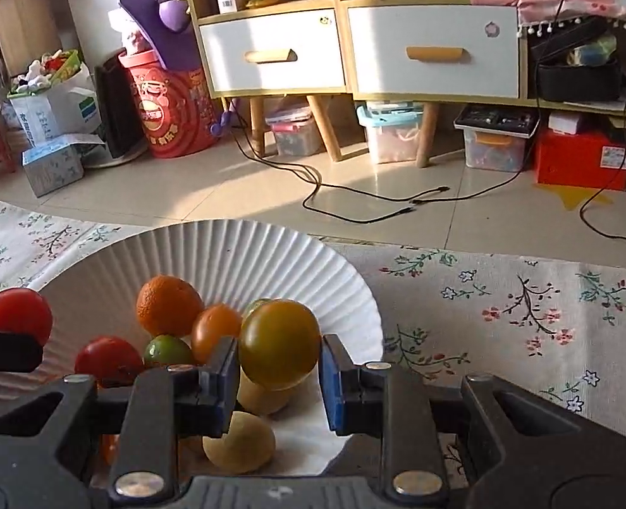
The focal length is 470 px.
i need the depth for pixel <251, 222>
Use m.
Maybe 0.281m.

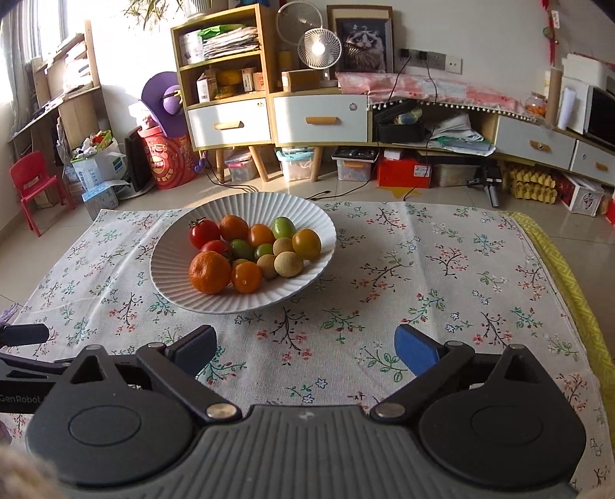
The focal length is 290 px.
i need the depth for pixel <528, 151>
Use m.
Maybe 0.855m.

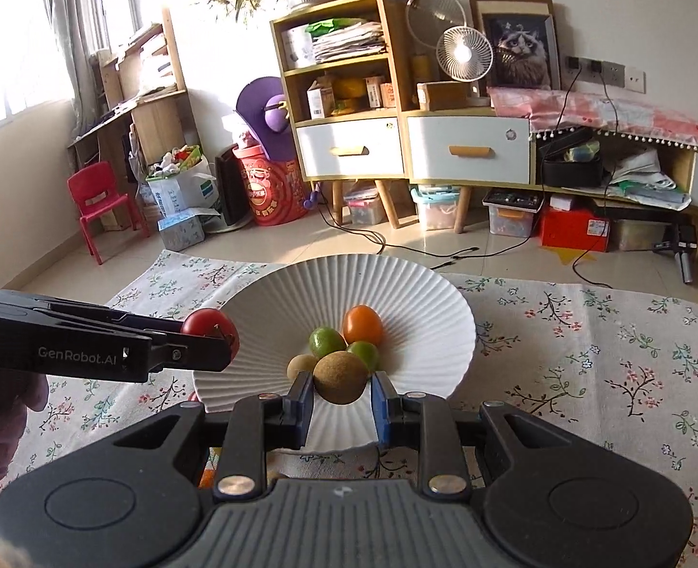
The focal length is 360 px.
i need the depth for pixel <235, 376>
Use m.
Maybe 0.245m.

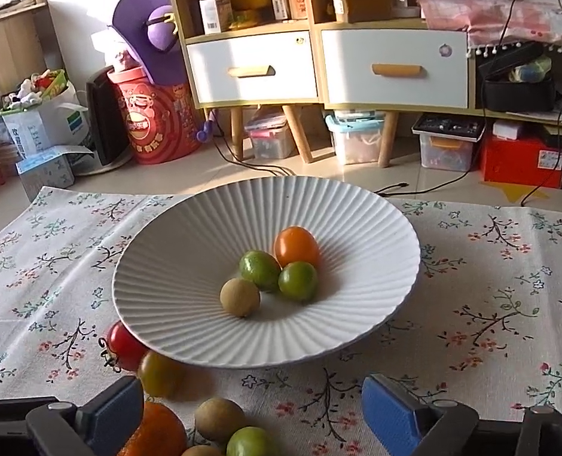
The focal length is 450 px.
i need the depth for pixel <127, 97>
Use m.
Maybe 1.319m.

